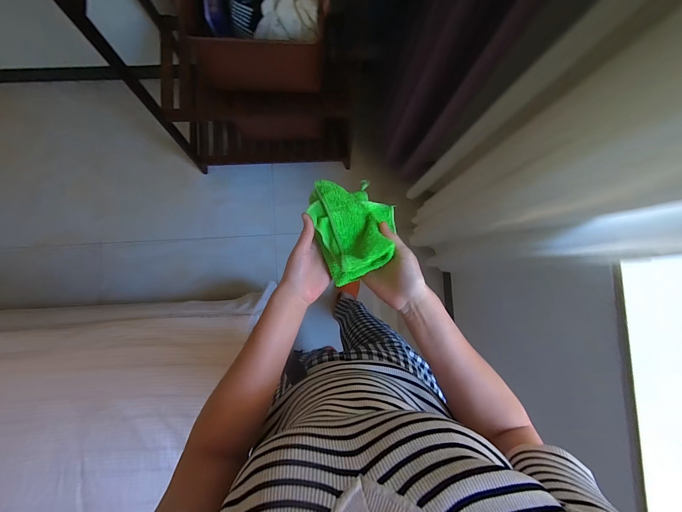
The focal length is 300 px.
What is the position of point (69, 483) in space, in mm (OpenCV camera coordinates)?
(-722, 606, 788)

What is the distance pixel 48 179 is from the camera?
1.589 metres

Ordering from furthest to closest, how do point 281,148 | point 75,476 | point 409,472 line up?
point 281,148, point 75,476, point 409,472

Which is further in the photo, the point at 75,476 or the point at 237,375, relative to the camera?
the point at 75,476

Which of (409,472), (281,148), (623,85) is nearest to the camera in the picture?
(409,472)

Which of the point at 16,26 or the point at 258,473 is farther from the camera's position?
the point at 16,26

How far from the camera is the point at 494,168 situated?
2.513 ft

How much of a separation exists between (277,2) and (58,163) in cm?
155.9

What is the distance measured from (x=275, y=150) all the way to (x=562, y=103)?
3.370 feet

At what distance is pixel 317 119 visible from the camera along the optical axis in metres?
1.187

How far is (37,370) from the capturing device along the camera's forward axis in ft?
2.652

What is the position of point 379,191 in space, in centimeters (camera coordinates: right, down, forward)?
(18.1, -30.2, 139.4)

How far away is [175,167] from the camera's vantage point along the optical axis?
1302 millimetres

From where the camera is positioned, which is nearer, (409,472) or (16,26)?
(409,472)

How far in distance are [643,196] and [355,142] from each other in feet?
3.320

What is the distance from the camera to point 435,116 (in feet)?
2.981

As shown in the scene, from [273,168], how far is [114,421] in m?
1.079

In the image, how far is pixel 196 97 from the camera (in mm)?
1098

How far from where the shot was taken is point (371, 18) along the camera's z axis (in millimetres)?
1022

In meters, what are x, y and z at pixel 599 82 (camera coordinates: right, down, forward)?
(0.424, -0.285, 0.487)

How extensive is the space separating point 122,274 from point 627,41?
172.3cm

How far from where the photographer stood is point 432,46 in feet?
2.271

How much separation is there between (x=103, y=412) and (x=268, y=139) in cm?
105.9
